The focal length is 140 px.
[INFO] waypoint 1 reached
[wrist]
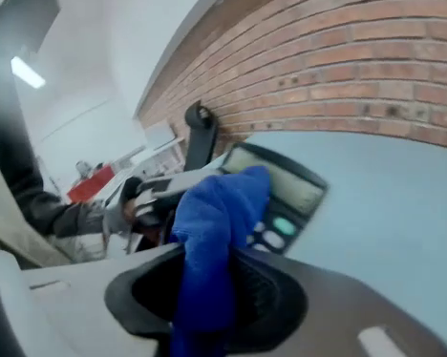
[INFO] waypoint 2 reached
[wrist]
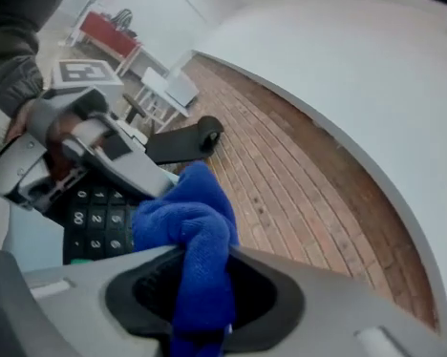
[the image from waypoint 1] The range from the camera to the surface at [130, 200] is 15.3 cm.
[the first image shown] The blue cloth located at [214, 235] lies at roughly 9.1 cm from the camera.
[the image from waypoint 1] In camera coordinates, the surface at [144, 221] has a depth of 15.2 cm.
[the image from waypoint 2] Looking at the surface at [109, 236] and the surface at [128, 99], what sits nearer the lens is the surface at [109, 236].
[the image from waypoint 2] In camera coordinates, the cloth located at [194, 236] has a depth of 9.5 cm.
